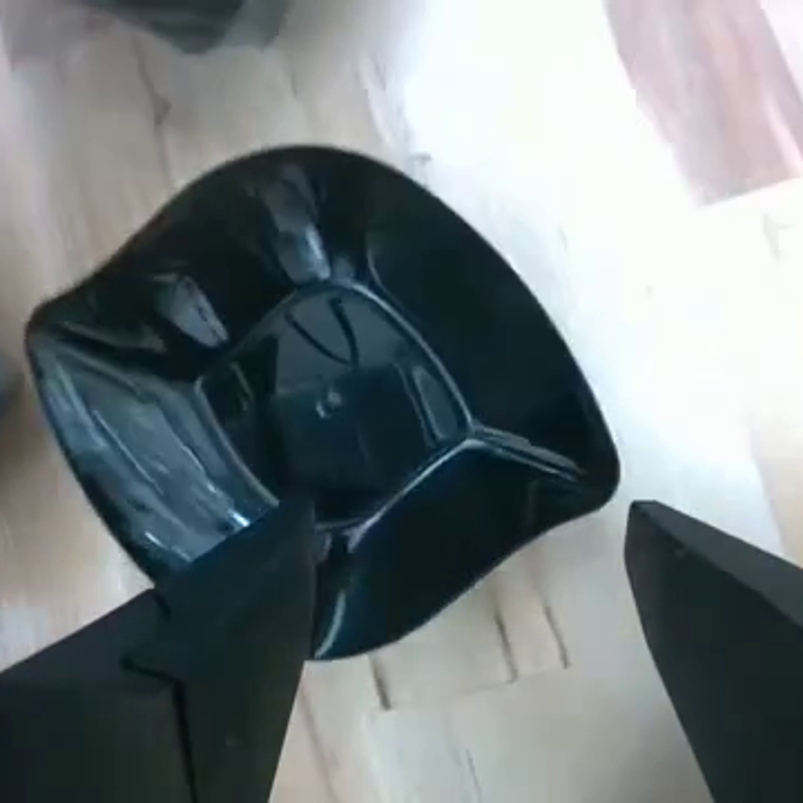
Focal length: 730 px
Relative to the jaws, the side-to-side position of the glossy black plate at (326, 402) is 2 centimeters to the left.
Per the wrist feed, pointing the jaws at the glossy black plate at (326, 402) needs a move up.
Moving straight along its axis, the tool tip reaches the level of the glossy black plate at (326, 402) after 2 centimeters.
